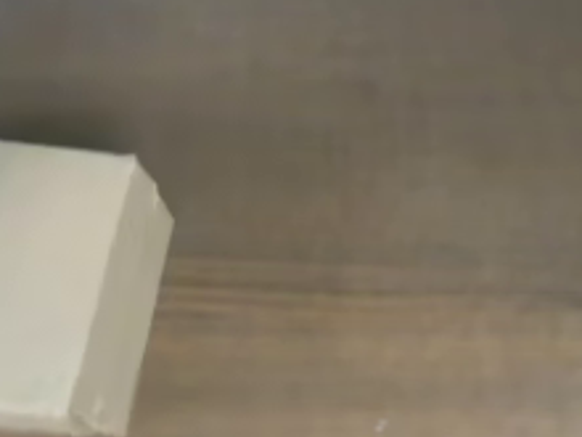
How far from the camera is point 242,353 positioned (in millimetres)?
534

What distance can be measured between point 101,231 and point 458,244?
0.724 feet

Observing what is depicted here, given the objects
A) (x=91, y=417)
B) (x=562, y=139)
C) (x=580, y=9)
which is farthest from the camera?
(x=580, y=9)

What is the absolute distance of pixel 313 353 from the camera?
529 millimetres

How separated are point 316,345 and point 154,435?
10.4 cm

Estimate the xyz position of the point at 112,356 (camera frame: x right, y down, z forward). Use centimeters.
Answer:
(-9.0, 7.1, 47.6)

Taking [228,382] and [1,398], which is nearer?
[1,398]

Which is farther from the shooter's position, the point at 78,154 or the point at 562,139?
the point at 562,139

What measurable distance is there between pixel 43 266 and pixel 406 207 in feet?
0.743

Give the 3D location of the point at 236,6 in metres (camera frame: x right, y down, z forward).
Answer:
(-0.037, -0.153, 0.631)

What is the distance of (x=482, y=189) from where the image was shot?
55.9cm

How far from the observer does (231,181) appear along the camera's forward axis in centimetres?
57.8

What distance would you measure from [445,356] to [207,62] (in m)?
0.263

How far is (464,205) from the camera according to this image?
0.556 meters

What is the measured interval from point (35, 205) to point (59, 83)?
0.179 meters

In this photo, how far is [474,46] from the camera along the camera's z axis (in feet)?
1.970

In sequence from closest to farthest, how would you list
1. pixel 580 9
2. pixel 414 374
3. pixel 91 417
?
1. pixel 91 417
2. pixel 414 374
3. pixel 580 9

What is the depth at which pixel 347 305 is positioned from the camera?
53.8cm

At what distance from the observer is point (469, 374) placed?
0.514 m

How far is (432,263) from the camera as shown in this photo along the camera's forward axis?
543 mm

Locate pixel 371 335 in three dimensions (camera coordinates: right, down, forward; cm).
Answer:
(5.1, 7.1, 52.9)

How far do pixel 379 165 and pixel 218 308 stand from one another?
0.138 m

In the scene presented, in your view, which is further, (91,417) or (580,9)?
(580,9)
